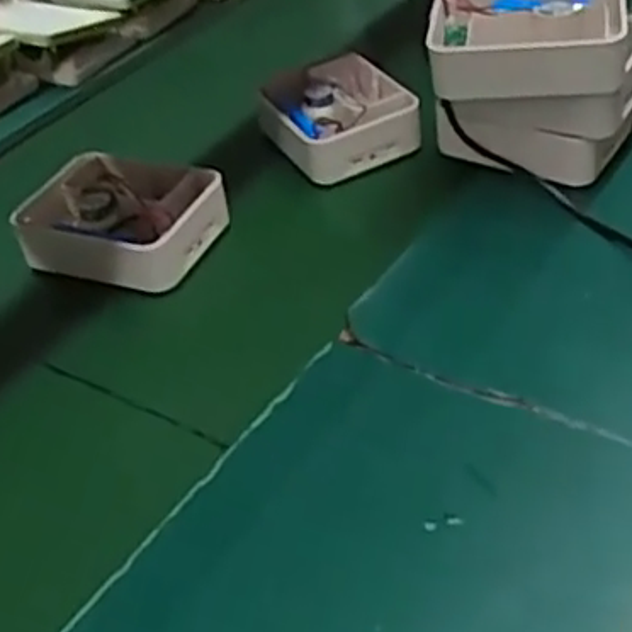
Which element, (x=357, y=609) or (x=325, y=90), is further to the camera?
(x=325, y=90)

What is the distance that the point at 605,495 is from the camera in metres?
0.50

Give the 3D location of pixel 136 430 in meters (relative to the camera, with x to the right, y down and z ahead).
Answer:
(-0.103, 0.066, 0.593)

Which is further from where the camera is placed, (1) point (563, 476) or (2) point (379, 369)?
(2) point (379, 369)

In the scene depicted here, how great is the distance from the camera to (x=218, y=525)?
0.52 metres

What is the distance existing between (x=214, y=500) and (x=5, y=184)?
0.47 m

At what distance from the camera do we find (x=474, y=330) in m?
0.60

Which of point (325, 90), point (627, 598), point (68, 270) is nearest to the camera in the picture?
point (627, 598)

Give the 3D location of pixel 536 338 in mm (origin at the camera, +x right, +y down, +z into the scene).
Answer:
(131, 14, 593)

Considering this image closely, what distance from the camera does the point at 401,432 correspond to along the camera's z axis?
54.7 centimetres

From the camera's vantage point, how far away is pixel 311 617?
47.4 centimetres

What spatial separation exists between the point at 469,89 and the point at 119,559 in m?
0.36

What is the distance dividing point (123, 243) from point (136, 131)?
1.082 feet

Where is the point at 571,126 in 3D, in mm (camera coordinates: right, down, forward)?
(173, -128, 662)

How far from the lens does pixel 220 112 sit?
1025 mm

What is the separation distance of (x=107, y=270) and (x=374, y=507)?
27.8 cm

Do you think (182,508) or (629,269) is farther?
(629,269)

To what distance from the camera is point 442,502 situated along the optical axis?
1.659 feet

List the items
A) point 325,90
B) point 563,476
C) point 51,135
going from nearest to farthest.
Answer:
1. point 563,476
2. point 325,90
3. point 51,135

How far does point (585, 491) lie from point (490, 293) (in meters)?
0.17

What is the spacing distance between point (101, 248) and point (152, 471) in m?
0.18

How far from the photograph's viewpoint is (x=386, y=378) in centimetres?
58.4

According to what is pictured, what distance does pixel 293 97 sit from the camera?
2.644 feet
